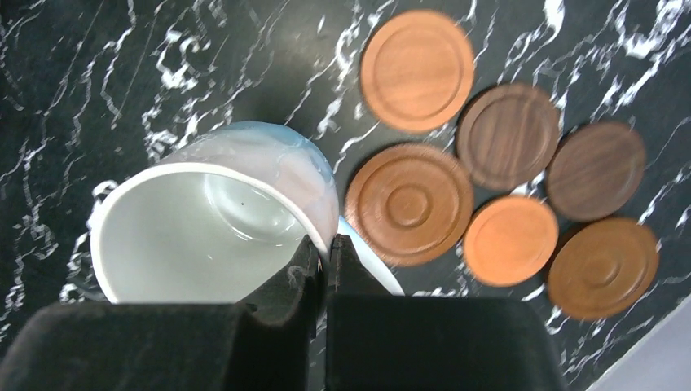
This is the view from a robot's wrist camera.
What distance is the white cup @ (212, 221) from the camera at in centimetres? 17.6 centimetres.
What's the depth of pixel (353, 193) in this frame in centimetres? 29.4 centimetres.
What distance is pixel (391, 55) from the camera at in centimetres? 26.9 centimetres.
